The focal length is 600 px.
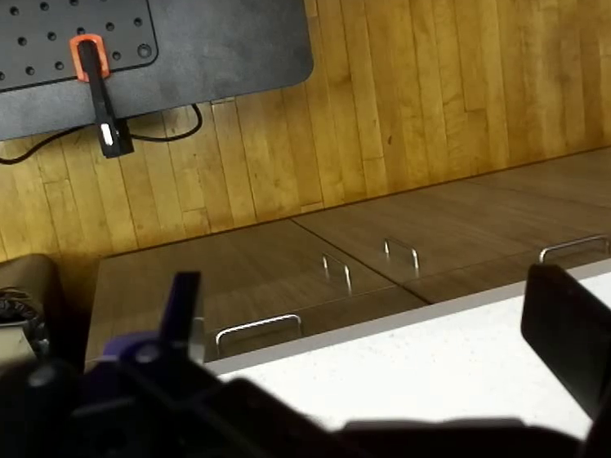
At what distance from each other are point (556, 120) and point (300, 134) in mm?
664

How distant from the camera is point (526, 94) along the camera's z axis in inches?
59.74

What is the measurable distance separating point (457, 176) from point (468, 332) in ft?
3.01

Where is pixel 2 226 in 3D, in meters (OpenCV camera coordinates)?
(-0.638, -0.005, 1.211)

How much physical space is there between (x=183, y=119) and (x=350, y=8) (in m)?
0.45

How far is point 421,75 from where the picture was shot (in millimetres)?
1425

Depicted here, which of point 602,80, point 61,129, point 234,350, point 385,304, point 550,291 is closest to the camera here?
point 550,291

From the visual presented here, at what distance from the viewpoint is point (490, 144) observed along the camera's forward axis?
1516mm

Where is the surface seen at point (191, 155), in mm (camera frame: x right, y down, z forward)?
(-251, -162, 1299)

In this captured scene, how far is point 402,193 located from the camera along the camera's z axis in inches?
57.36

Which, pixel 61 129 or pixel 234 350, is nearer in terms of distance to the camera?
pixel 61 129

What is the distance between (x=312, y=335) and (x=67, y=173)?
2.567 feet

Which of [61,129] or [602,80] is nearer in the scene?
[61,129]

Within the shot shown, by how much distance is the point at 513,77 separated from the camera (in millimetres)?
1500

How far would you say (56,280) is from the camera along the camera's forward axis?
1.21 metres

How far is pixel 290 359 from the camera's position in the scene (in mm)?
591

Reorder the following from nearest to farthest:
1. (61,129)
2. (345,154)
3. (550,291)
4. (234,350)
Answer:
1. (550,291)
2. (61,129)
3. (234,350)
4. (345,154)

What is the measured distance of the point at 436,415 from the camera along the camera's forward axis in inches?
25.68

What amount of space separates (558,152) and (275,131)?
2.416ft

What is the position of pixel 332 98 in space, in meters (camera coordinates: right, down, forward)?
(0.058, -0.296, 1.370)

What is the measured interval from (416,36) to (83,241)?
2.886 feet

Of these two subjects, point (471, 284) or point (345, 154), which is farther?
point (345, 154)

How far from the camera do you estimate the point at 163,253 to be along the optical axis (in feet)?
3.98
